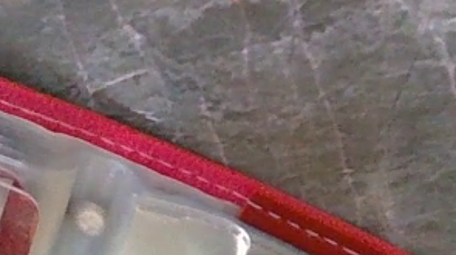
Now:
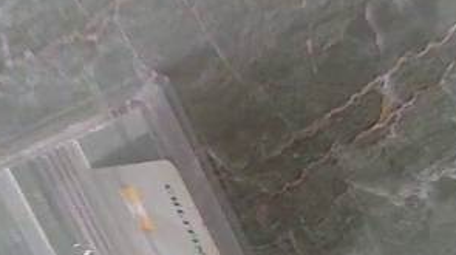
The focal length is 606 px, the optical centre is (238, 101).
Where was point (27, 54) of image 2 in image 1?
out of view
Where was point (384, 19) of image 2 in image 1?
out of view
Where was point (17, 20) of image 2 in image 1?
out of view
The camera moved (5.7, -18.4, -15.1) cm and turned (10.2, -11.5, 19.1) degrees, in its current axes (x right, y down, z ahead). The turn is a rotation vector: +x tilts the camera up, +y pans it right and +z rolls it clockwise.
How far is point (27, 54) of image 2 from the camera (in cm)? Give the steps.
In image 1: out of view, so can't triangulate
Depth by eye ≈ 18.7 cm
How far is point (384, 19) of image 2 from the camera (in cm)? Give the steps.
In image 1: out of view, so can't triangulate
Depth by eye ≈ 16.0 cm
